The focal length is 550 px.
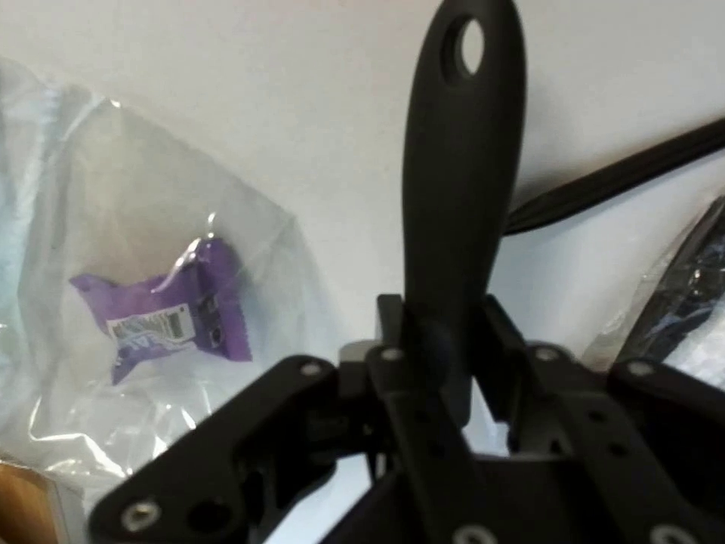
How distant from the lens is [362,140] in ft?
0.590

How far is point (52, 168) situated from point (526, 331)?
7.56 inches

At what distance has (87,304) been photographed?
0.210 m

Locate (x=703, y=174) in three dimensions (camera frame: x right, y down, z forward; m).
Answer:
(0.117, -0.034, 0.198)

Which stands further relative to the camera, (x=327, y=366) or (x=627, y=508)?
(x=327, y=366)

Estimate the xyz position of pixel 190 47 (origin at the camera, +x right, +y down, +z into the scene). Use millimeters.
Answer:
(-50, -65, 158)

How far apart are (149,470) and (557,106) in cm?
15.6

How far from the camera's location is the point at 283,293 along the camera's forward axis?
216 millimetres

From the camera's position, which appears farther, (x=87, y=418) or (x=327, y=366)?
(x=87, y=418)

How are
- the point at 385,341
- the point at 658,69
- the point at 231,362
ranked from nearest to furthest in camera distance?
the point at 385,341 → the point at 658,69 → the point at 231,362

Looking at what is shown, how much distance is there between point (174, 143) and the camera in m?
0.175

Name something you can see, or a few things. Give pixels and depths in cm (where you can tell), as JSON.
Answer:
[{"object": "clear zip-top bag", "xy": [51, 250]}, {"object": "purple wrapper", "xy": [170, 310], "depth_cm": 18.9}]

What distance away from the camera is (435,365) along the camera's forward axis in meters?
0.156

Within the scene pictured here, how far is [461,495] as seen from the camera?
7.7 cm

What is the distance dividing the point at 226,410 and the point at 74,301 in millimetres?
137

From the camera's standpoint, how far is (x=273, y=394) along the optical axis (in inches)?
4.33

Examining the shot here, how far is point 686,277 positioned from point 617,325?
39 millimetres

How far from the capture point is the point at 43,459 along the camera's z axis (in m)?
0.254
